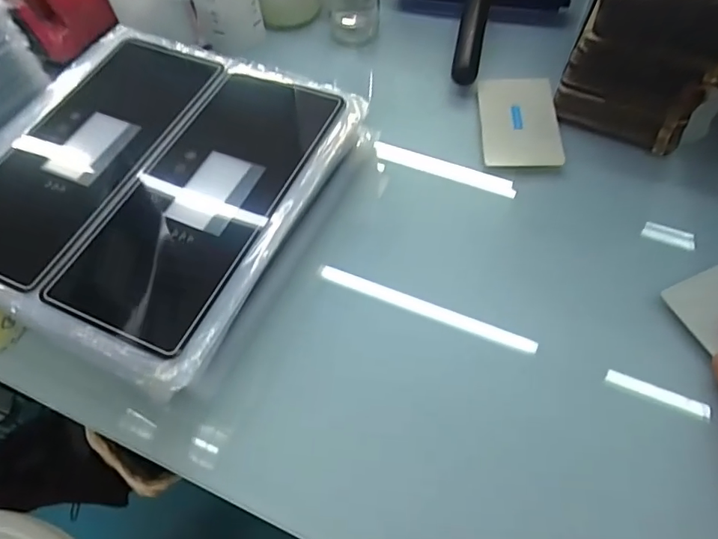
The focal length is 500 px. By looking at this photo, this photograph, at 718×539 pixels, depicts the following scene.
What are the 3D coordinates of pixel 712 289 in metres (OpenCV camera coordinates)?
(0.318, 0.018, 0.453)

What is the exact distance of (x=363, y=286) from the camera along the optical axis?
0.852 meters

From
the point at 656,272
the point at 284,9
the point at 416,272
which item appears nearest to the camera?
the point at 284,9

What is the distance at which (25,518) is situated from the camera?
0.565 meters

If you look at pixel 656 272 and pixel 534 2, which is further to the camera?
pixel 656 272

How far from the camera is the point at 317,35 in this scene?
2.146 feet

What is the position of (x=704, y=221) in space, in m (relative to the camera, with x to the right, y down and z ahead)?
(0.444, -0.061, 0.649)

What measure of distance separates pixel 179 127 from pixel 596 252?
0.679m

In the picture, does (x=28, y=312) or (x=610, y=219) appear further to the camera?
(x=610, y=219)

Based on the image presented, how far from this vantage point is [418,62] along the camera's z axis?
622 mm

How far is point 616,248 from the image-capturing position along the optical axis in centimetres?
80.3

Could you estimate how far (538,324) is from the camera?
918 millimetres

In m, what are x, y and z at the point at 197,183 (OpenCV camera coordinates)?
(-0.143, -0.076, 0.440)

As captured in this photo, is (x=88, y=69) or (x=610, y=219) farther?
(x=610, y=219)

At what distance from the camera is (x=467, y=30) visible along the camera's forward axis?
57.7cm

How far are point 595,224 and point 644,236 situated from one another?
9.9 centimetres

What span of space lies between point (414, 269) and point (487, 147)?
506 mm

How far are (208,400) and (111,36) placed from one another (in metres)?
0.406

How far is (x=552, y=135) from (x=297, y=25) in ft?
1.166

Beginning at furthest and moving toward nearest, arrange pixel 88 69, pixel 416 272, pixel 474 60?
pixel 416 272 → pixel 474 60 → pixel 88 69

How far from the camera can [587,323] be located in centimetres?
83.5

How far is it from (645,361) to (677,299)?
0.315 m

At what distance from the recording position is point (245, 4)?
0.595 meters
